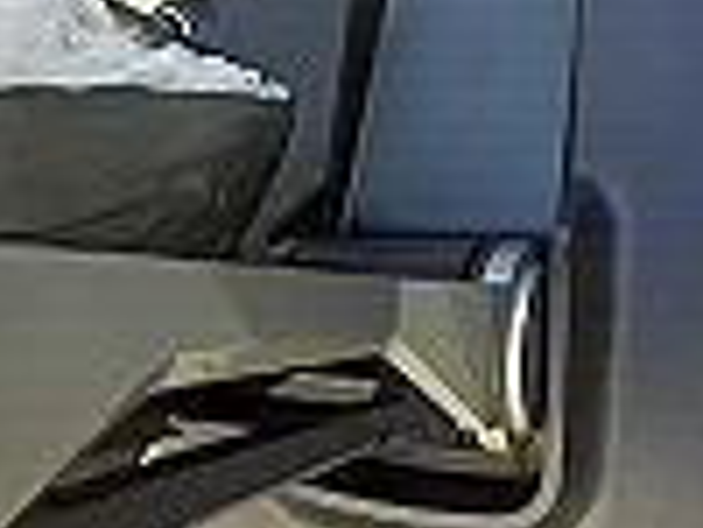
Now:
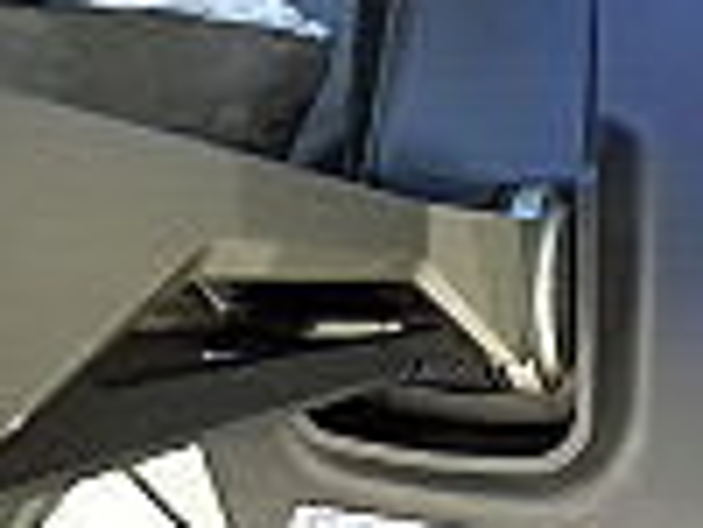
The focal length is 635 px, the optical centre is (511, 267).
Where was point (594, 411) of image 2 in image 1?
[559, 477]
